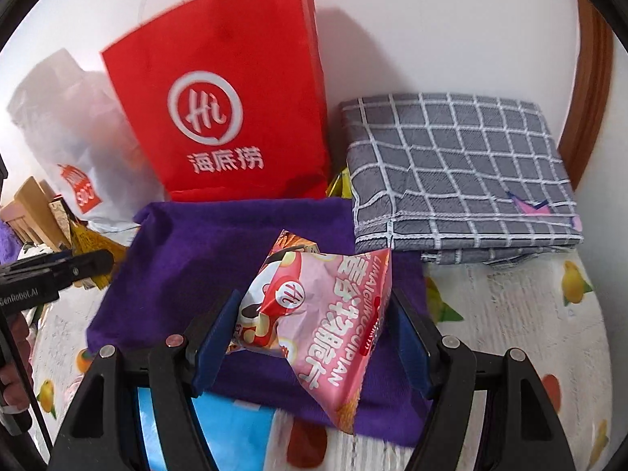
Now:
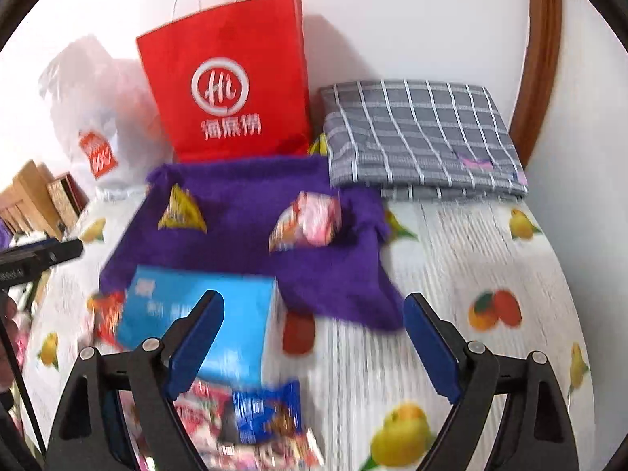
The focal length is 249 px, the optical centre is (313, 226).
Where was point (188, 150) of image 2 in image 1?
[177, 187]
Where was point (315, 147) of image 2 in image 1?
[335, 187]
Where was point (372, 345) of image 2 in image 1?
[392, 460]
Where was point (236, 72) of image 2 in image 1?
[224, 90]
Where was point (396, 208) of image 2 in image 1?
[438, 275]
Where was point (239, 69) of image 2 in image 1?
[228, 86]
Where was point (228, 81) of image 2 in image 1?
[215, 103]
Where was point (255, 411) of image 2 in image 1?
out of view
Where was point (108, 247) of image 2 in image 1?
[96, 296]
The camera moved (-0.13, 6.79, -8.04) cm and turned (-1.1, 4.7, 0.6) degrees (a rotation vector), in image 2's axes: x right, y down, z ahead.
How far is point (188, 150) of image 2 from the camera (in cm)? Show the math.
In image 1: (177, 187)
Lens distortion: too large to triangulate
Estimated depth ≈ 36.4 cm
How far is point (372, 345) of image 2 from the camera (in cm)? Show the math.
In image 1: (392, 460)
Lens distortion: too large to triangulate
Estimated depth ≈ 21.1 cm
